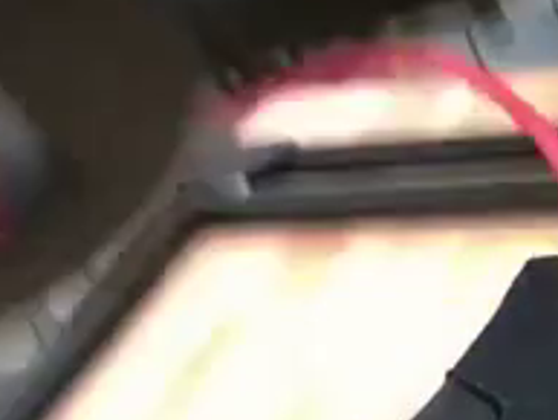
[request] depth of the spot at pixel (498, 10)
[cm] Round it.
[reply] 15
[request] Need the closer of the spot at pixel (241, 70) and the spot at pixel (148, 363) to the camera.
[reply] spot at pixel (241, 70)
[request] So how far away from us is the spot at pixel (235, 404) in this picture? [cm] Round it.
[reply] 50
[request] Which is the more distant of the spot at pixel (305, 166) and the spot at pixel (455, 183)?
[reply] spot at pixel (305, 166)
[request] Depth estimate for the spot at pixel (166, 380), please. [cm] Round it.
[reply] 54
